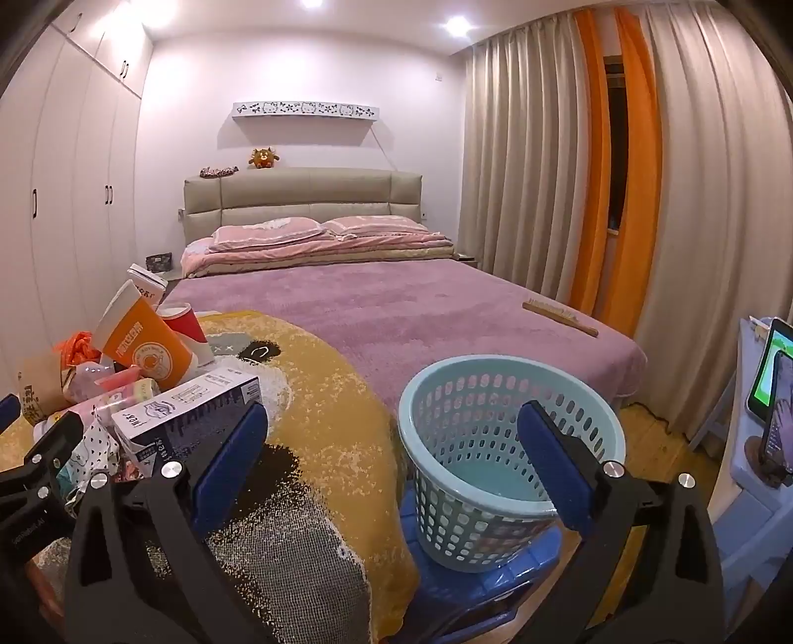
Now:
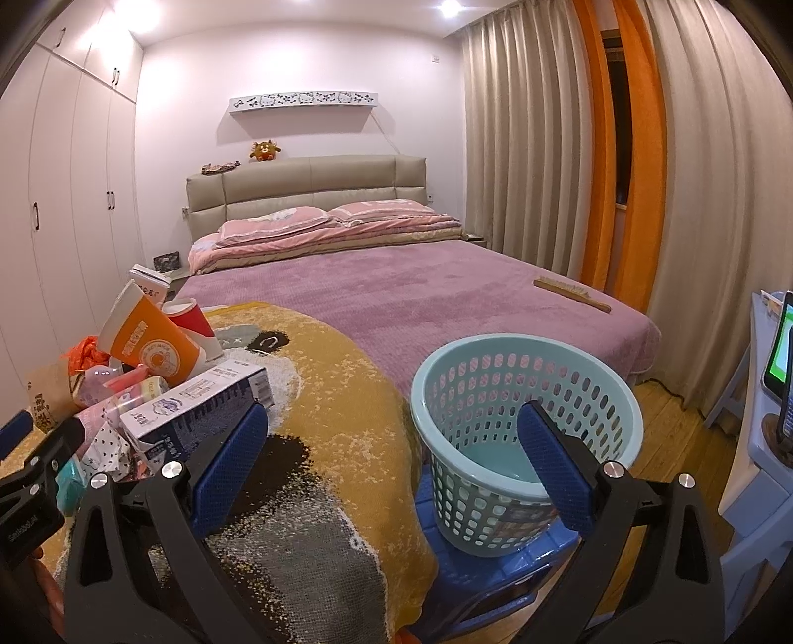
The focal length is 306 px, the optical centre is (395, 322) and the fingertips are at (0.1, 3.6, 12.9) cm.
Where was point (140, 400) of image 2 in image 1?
[132, 401]
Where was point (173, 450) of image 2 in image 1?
[164, 453]
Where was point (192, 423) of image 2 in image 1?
[184, 427]
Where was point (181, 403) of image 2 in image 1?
[174, 407]
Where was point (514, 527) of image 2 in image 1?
[496, 543]
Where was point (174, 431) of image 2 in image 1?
[166, 434]
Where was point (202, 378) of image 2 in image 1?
[195, 384]
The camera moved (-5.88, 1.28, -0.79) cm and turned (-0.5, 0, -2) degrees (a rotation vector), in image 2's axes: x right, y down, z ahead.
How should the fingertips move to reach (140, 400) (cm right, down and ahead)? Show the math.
Same point in image 1: (132, 401)
Lens distortion: too large to triangulate
Depth by eye: about 18.7 cm
Right of the camera: about -21.9 cm
Down from the camera: about 6.7 cm
From the fingertips = (right, down, depth) - fingertips = (-21.9, 6.7, 18.7) - (0.1, 3.6, 12.9) = (-22.0, 3.1, 5.8) cm
Between the fingers? no
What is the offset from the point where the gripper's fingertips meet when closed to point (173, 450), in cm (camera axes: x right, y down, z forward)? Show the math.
Same point in image 1: (164, 453)
Lens distortion: too large to triangulate
Depth by eye: about 15.8 cm
Right of the camera: about -15.5 cm
Down from the camera: about 8.9 cm
From the fingertips = (right, down, depth) - fingertips = (-15.5, 8.9, 15.8) - (0.1, 3.6, 12.9) = (-15.6, 5.3, 2.9) cm
Between the fingers? no
